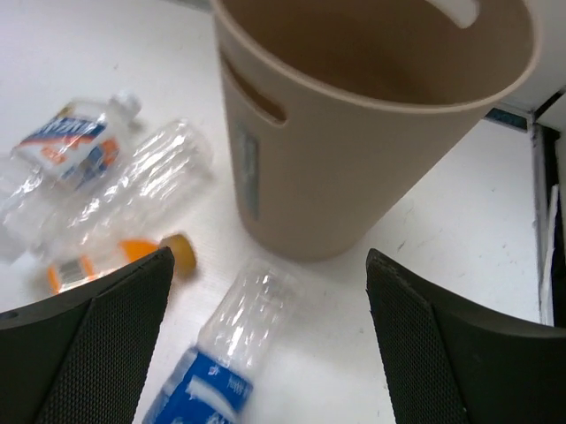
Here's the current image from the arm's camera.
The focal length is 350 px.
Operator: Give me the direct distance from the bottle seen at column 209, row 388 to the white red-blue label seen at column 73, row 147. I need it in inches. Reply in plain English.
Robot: Straight-line distance, the bottle seen at column 209, row 388 to the white red-blue label seen at column 73, row 147: 10.1 in.
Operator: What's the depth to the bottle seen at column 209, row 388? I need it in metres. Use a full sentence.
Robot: Relative to the camera, the bottle seen at column 209, row 388 sits at a depth of 0.254 m.
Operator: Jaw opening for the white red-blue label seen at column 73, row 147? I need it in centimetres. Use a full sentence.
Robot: The white red-blue label seen at column 73, row 147 measures 7.2 cm across.
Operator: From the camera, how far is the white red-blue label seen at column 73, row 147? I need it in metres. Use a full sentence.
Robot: The white red-blue label seen at column 73, row 147 has a depth from the camera of 0.333 m.
